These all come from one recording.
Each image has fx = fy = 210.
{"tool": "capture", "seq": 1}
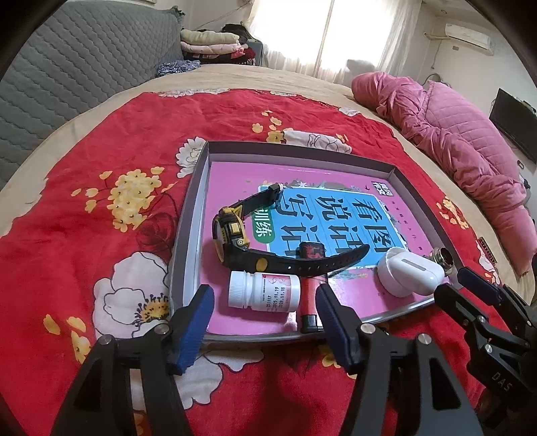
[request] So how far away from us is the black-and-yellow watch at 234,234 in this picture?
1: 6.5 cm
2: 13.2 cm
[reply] 2
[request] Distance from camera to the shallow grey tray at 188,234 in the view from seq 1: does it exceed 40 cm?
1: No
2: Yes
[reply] 1
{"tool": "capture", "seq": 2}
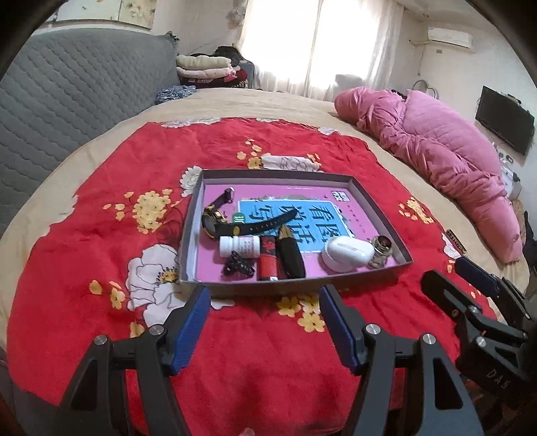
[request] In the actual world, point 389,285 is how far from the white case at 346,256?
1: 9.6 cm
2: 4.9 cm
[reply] 1
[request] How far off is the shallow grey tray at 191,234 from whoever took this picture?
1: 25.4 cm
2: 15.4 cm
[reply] 1
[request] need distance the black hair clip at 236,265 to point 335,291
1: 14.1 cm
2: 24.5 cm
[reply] 1
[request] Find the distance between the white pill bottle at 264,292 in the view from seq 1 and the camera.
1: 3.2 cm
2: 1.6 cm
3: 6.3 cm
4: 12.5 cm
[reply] 4
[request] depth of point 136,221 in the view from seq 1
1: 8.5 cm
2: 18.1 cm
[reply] 2
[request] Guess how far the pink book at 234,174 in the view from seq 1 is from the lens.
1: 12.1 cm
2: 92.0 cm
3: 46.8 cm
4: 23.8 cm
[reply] 4
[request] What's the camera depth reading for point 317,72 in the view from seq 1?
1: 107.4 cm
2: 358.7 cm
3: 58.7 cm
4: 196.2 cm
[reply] 4
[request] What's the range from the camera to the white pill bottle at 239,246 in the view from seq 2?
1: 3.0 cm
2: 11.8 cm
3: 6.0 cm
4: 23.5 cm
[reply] 4
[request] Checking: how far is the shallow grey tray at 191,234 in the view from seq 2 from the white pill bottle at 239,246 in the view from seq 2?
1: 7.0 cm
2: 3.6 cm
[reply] 1
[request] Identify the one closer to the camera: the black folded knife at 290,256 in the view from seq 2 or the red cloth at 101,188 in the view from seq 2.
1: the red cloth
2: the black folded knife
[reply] 2
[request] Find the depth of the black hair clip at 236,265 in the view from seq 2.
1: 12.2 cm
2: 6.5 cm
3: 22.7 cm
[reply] 3
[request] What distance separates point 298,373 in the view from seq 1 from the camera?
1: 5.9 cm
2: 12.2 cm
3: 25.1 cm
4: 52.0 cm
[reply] 2
